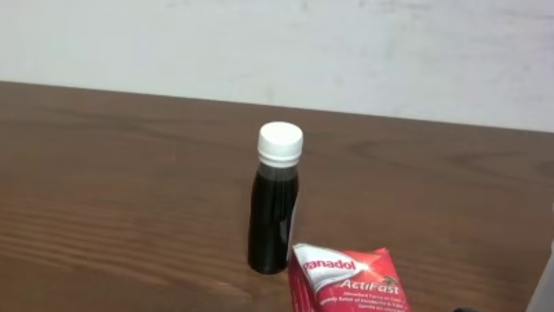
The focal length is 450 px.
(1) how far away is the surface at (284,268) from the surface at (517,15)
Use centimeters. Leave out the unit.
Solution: 41.1
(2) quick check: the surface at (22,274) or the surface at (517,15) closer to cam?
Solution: surface at (22,274)
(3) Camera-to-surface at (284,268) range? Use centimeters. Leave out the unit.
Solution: 34.8
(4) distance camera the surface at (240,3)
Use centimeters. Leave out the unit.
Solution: 56.2
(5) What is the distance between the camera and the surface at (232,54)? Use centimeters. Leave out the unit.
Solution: 59.4
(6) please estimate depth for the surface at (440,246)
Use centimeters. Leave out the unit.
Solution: 39.4
